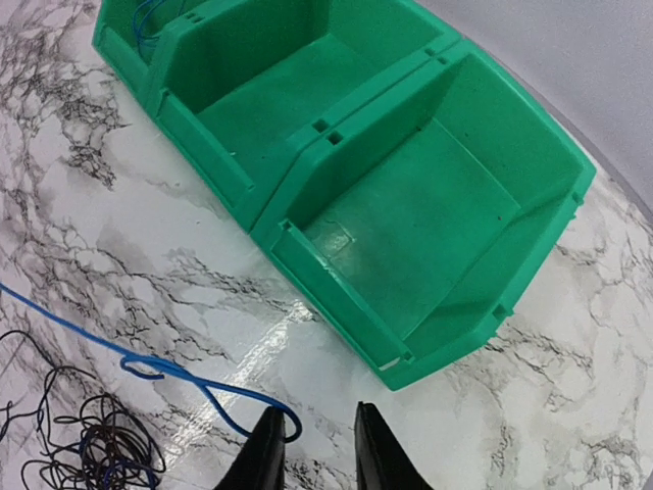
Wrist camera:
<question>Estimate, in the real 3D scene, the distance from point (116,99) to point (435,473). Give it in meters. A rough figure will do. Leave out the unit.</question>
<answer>0.38</answer>
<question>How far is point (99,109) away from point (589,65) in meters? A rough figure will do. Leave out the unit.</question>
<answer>0.45</answer>
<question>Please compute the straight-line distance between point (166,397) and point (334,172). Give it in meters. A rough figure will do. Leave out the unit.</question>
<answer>0.17</answer>
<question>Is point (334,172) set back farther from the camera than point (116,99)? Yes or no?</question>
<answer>No.</answer>
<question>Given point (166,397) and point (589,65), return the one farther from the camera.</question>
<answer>point (589,65)</answer>
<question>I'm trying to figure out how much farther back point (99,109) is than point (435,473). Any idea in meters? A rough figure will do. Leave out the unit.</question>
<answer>0.06</answer>
